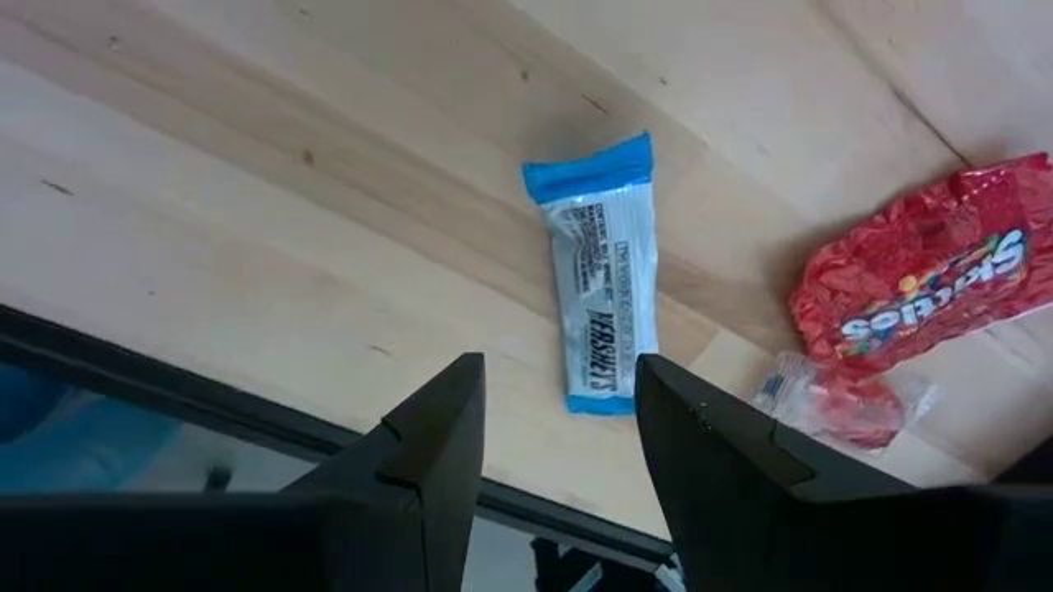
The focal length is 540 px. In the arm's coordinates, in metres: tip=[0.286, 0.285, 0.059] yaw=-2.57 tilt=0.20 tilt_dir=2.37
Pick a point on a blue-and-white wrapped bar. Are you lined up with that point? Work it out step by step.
Blue-and-white wrapped bar: at (599, 282)
Going straight down, the gripper lands at: (552, 262)
Error right in the image ≈ 0.013 m
Error up in the image ≈ -0.002 m
Image right, in the arm's axes = (cos(yaw), sin(yaw)) = (cos(-2.57), sin(-2.57)) = (-0.841, -0.541)
Image up, in the arm's axes = (-sin(yaw), cos(yaw)) = (0.541, -0.841)
Move = error right * image right + error up * image up = 0.013 * (-0.841, -0.541) + (-0.002) * (0.541, -0.841) = (-0.012, -0.005) m
Goal = tip + move = (0.286, 0.285) + (-0.012, -0.005) = (0.274, 0.280) m
Distance to move = sqrt((-0.012)^2 + (-0.005)^2) = 0.013 m
Lined up (within 0.02 m)? 0.013 < 0.02, so yes
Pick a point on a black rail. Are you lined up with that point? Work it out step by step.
Black rail: at (196, 395)
Going straight down, the gripper lands at: (552, 262)
Error right in the image ≈ -0.112 m
Error up in the image ≈ -0.043 m
Image right, in the arm's axes = (cos(yaw), sin(yaw)) = (cos(-2.57), sin(-2.57)) = (-0.841, -0.541)
Image up, in the arm's axes = (-sin(yaw), cos(yaw)) = (0.541, -0.841)
Move = error right * image right + error up * image up = -0.112 * (-0.841, -0.541) + (-0.043) * (0.541, -0.841) = (0.071, 0.097) m
Goal = tip + move = (0.286, 0.285) + (0.071, 0.097) = (0.357, 0.382) m
Distance to move = sqrt(0.071^2 + 0.097^2) = 0.120 m
Lined up (within 0.02 m)? 0.120 >= 0.02, so no
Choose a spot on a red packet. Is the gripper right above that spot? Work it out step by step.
Red packet: at (922, 270)
Going straight down, the gripper lands at: (552, 262)
Error right in the image ≈ 0.117 m
Error up in the image ≈ -0.007 m
Image right, in the arm's axes = (cos(yaw), sin(yaw)) = (cos(-2.57), sin(-2.57)) = (-0.841, -0.541)
Image up, in the arm's axes = (-sin(yaw), cos(yaw)) = (0.541, -0.841)
Move = error right * image right + error up * image up = 0.117 * (-0.841, -0.541) + (-0.007) * (0.541, -0.841) = (-0.102, -0.057) m
Goal = tip + move = (0.286, 0.285) + (-0.102, -0.057) = (0.184, 0.228) m
Distance to move = sqrt((-0.102)^2 + (-0.057)^2) = 0.117 m
Lined up (within 0.02 m)? 0.117 >= 0.02, so no
